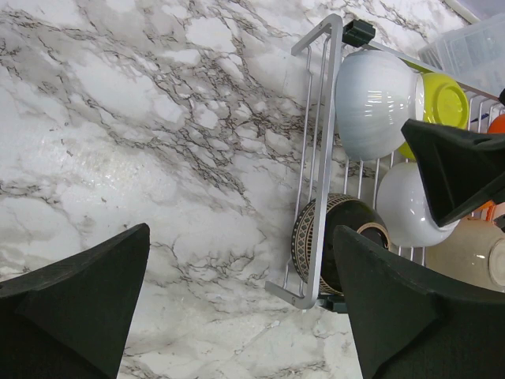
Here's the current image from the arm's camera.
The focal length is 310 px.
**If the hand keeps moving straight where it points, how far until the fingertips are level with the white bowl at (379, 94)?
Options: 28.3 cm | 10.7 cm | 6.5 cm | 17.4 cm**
17.4 cm

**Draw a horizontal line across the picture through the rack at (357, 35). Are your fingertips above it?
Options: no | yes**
no

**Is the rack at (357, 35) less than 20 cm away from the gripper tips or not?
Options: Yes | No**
No

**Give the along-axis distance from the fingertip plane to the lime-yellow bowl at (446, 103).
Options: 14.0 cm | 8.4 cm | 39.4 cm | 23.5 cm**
23.5 cm

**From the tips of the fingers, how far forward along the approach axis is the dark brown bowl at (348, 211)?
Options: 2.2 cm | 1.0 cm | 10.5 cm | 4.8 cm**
10.5 cm

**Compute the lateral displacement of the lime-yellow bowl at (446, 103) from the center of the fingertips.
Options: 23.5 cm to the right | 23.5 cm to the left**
23.5 cm to the right

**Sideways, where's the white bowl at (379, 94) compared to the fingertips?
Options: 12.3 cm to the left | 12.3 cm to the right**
12.3 cm to the right

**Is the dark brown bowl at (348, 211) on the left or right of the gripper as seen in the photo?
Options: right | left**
right

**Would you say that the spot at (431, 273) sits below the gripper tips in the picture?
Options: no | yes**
yes

